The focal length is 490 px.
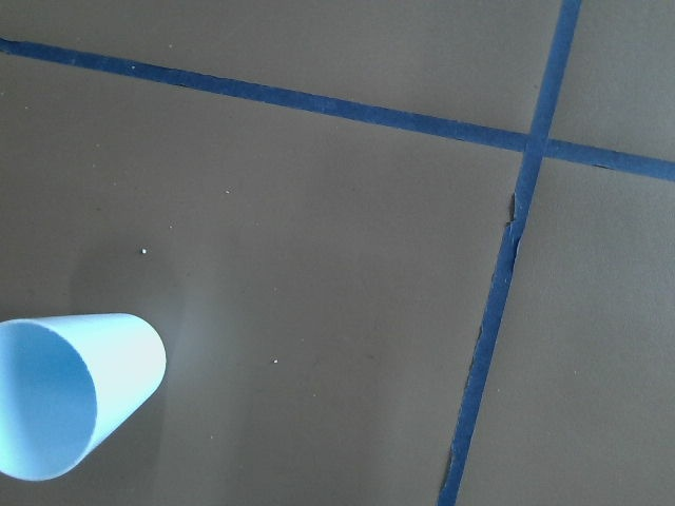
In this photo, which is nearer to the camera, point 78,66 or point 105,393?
point 105,393

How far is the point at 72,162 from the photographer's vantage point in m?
0.308

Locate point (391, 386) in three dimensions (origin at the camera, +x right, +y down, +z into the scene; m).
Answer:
(0.031, 0.079, 0.285)

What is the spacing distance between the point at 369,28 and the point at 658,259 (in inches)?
8.02

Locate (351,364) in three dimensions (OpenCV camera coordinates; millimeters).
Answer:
(8, 67, 288)

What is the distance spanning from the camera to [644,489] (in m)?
0.267

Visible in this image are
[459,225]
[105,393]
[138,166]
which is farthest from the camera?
[138,166]

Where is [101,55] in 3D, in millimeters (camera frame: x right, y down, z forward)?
(-147, -122, 303)

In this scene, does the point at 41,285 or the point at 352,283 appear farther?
the point at 41,285

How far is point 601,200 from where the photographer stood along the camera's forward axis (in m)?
0.265

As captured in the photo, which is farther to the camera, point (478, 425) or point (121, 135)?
point (121, 135)

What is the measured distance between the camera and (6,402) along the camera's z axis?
251 mm

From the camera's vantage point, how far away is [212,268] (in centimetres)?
29.8

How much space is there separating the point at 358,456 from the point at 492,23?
259mm

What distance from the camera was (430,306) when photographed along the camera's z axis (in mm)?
280

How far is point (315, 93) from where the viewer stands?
28.4 centimetres

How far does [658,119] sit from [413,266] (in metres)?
0.151

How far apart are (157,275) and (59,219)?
7.5 cm

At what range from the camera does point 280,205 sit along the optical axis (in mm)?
290

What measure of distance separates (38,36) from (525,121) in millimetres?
304

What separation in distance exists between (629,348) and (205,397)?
247mm

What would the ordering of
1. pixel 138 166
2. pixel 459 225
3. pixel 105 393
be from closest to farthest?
pixel 105 393
pixel 459 225
pixel 138 166

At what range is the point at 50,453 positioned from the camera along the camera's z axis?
0.240 meters
